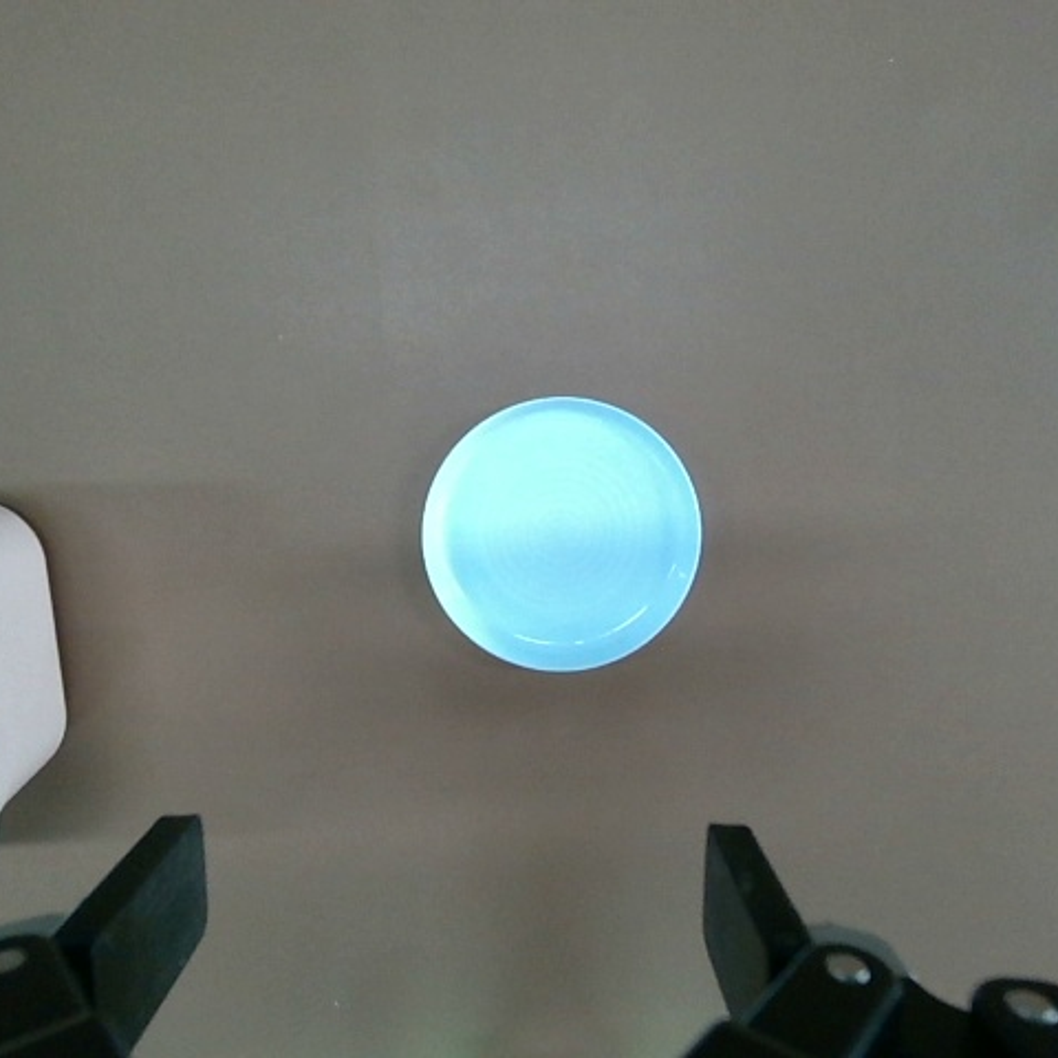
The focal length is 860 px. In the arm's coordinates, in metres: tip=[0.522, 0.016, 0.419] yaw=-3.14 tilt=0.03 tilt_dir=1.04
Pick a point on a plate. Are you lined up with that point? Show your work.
Plate: at (560, 527)
Where the gripper would land: (507, 531)
Gap right in the picture ~ 0.037 m
Gap up in the picture ~ 0.003 m
Picture right, in the arm's axes = (cos(yaw), sin(yaw)) = (cos(-3.14), sin(-3.14)) = (-1.000, -0.002)
Picture up, in the arm's axes = (-sin(yaw), cos(yaw)) = (0.002, -1.000)
Move = gap right * picture right + gap up * picture up = 0.037 * (-1.000, -0.002) + 0.003 * (0.002, -1.000) = (-0.037, -0.003) m
Goal = tip + move = (0.522, 0.016) + (-0.037, -0.003) = (0.485, 0.013) m
Length of the move = sqrt((-0.037)**2 + (-0.003)**2) = 0.037 m
Lined up (within 0.02 m)? 0.037 >= 0.02, so no
